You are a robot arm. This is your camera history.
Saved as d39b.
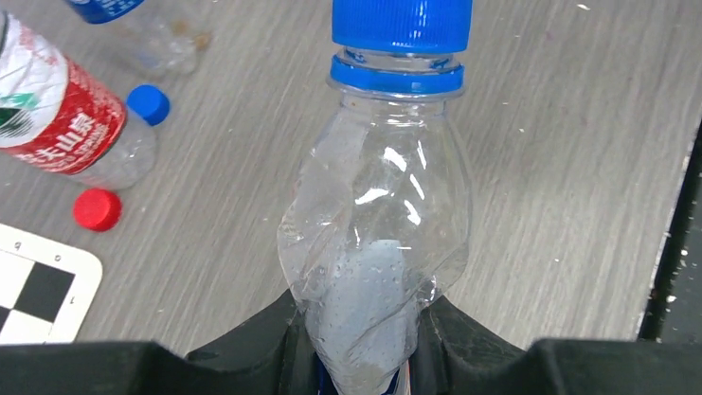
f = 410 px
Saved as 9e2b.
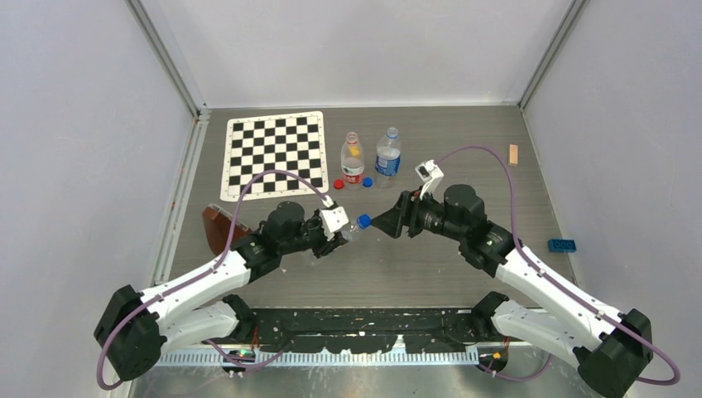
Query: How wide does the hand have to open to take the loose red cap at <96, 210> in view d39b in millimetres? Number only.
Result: 33
